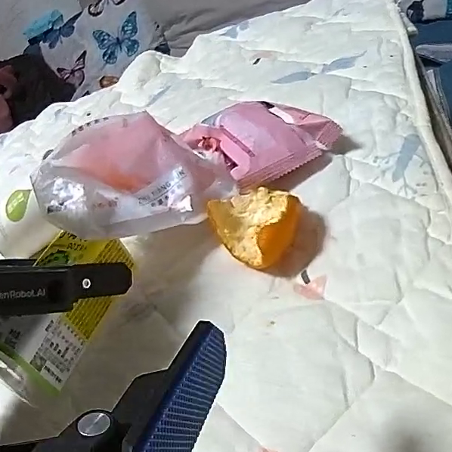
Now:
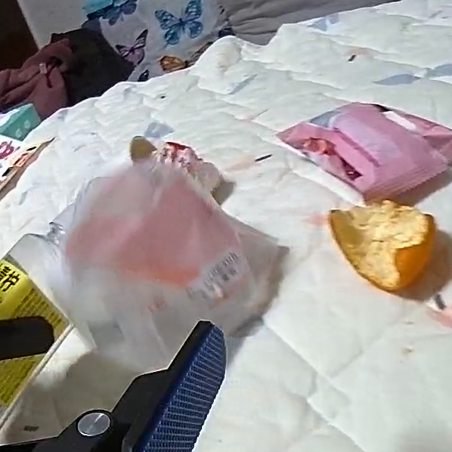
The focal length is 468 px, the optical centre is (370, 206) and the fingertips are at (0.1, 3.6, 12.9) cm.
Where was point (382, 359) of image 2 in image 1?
[249, 332]
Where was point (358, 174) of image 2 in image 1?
[235, 165]
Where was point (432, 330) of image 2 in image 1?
[294, 303]
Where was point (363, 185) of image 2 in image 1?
[237, 175]
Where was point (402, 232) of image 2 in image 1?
[273, 215]
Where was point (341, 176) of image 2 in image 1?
[225, 169]
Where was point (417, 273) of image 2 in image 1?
[283, 251]
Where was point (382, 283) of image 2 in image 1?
[252, 263]
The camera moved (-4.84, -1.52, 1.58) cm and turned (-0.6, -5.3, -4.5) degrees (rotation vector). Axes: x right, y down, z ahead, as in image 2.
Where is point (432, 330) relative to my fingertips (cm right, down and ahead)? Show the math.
Same point in image 1: (294, 303)
Lens distortion: small
Without the rotation = (294, 303) rotated by (0.6, 5.3, 4.5) degrees = (331, 292)
Parallax in x = 331 − 432 = -101 px
Pixels from centre = 331 − 370 = -39 px
Depth = (focal length × move right − pixels from centre × move ahead) ÷ parallax = (468 × (-4.84) − (-39) × 1.58) ÷ (-101) = (-2265.12 − (-61.62)) ÷ (-101) = -2203.5 ÷ (-101) = 21.8 cm
Right of the camera ≈ 3.0 cm
Down from the camera ≈ 6.0 cm
Offset = (right, down, depth) − fingertips = (3.0, 6.0, 21.8) − (0.1, 3.6, 12.9) = (2.9, 2.4, 8.9) cm
Would closing now pinch that exact spot? no
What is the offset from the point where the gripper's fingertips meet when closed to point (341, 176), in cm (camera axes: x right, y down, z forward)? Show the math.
Same point in image 1: (225, 169)
Lens distortion: too large to triangulate
Estimated depth ≈ 28.6 cm
Right of the camera = (x − centre x) × depth ÷ focal length = (341 − 370) × 28.6 ÷ 468 = -1.8 cm
Down from the camera = (y − centre y) × depth ÷ focal length = (176 − 206) × 28.6 ÷ 468 = -1.8 cm
Offset = (right, down, depth) − fingertips = (-1.8, -1.8, 28.6) − (0.1, 3.6, 12.9) = (-1.9, -5.4, 15.7) cm
Would closing now pinch that exact spot? no
